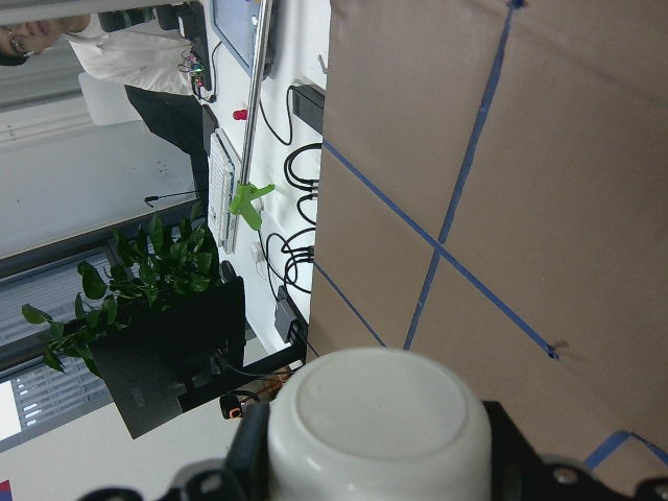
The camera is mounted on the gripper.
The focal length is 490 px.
Prompt: Pick the nearer of the point at 63,195 and the point at 478,115.
Response: the point at 478,115

Prompt: Who is nearer to the camera, the point at 554,343 or the point at 623,108?
Response: the point at 623,108

Prompt: Is the gap between the camera and the point at 347,329 smaller than 120 centimetres?
Response: yes

Prompt: Which is nearer in depth, the point at 386,373 or the point at 483,332?
Response: the point at 386,373

Prompt: Find the real distance, not the image one, between the point at 623,108 and the point at 386,373. [centimetres] Say it as you would aloud.
Response: twenty-nine centimetres

Prompt: distance from the point at 554,343 to the point at 63,195? [centimetres] Say it as you would aloud.
Response: three hundred seventy-three centimetres

Prompt: How far does the point at 347,329 sit from the point at 478,115? [centimetres] Say it as you would aloud.
Response: forty-eight centimetres

